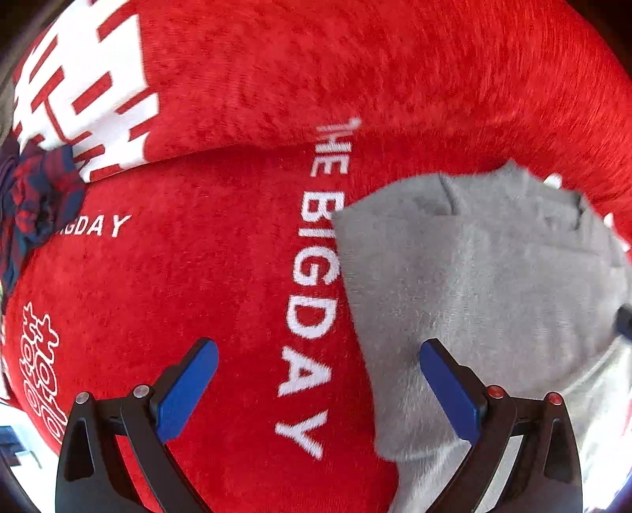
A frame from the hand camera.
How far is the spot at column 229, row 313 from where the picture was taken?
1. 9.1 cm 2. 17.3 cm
2
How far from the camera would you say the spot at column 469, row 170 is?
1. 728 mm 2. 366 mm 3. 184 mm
3
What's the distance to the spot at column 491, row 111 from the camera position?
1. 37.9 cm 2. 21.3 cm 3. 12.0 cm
3
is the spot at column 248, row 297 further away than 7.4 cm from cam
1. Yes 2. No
1
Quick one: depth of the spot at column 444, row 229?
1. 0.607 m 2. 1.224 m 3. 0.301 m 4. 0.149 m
4
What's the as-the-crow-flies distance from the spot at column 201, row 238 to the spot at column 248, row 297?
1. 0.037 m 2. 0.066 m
2
